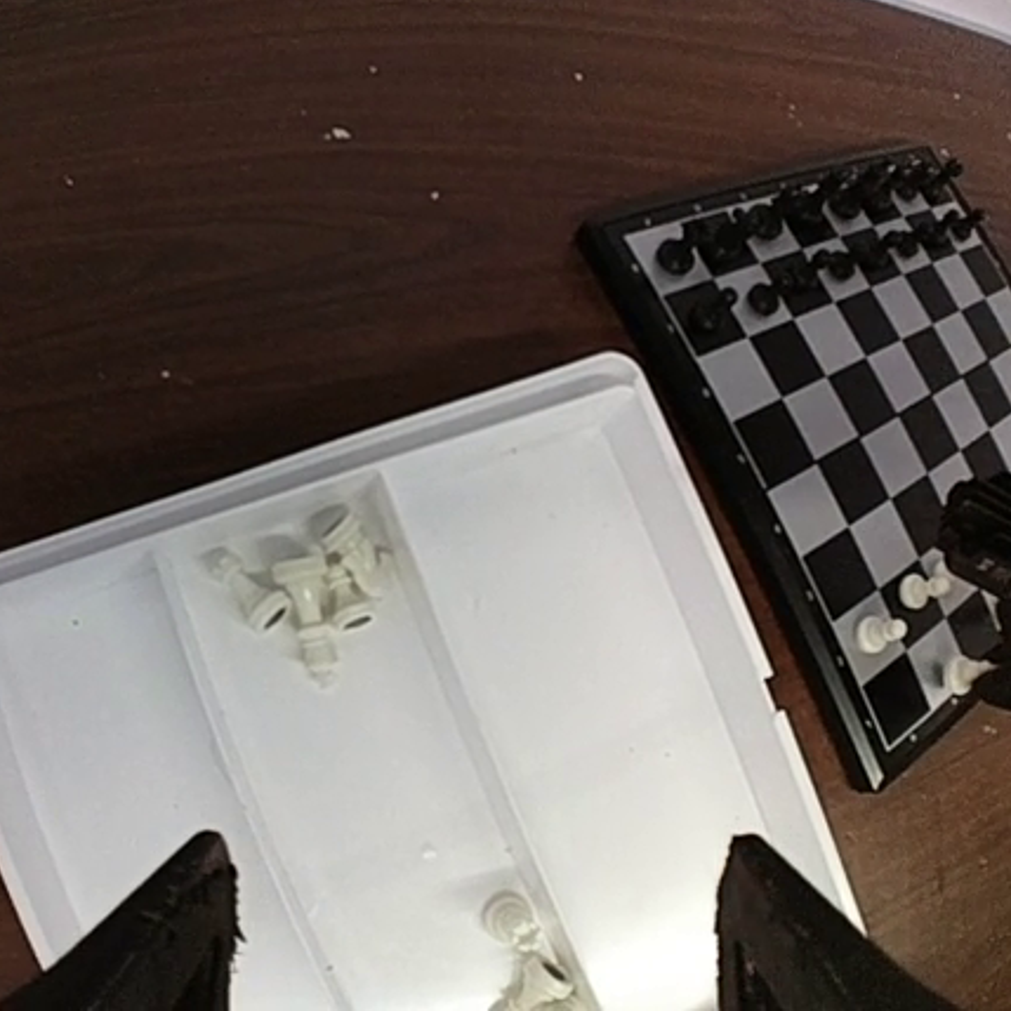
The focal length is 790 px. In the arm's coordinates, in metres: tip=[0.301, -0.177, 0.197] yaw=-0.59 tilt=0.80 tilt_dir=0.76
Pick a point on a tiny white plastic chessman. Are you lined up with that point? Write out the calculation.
Tiny white plastic chessman: pixel (265, 604)
Going straight down, the gripper lands at: (366, 793)
Offset right in the picture ≈ -0.038 m
Offset up in the picture ≈ 0.065 m
Picture right, in the arm's axes = (cos(yaw), sin(yaw)) = (cos(-0.59), sin(-0.59)) = (0.831, -0.556)
Picture up, in the arm's axes = (-sin(yaw), cos(yaw)) = (0.556, 0.831)
Move = offset right × picture right + offset up × picture up = -0.038 × (0.831, -0.556) + 0.065 × (0.556, 0.831) = (0.005, 0.075) m
Goal = tip + move = (0.301, -0.177) + (0.005, 0.075) = (0.306, -0.102) m
Distance to move = √(0.005² + 0.075²) = 0.075 m
Lined up (within 0.02 m)? 0.075 ≥ 0.02, so no
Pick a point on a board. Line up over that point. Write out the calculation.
Board: pixel (899, 375)
Going straight down, the gripper lands at: (366, 793)
Offset right in the picture ≈ 0.253 m
Offset up in the picture ≈ 0.185 m
Picture right, in the arm's axes = (cos(yaw), sin(yaw)) = (cos(-0.59), sin(-0.59)) = (0.831, -0.556)
Picture up, in the arm's axes = (-sin(yaw), cos(yaw)) = (0.556, 0.831)
Move = offset right × picture right + offset up × picture up = 0.253 × (0.831, -0.556) + 0.185 × (0.556, 0.831) = (0.313, 0.013) m
Goal = tip + move = (0.301, -0.177) + (0.313, 0.013) = (0.614, -0.164) m
Distance to move = √(0.313² + 0.013²) = 0.313 m
Lined up before moving (within 0.02 m)? 0.313 ≥ 0.02, so no
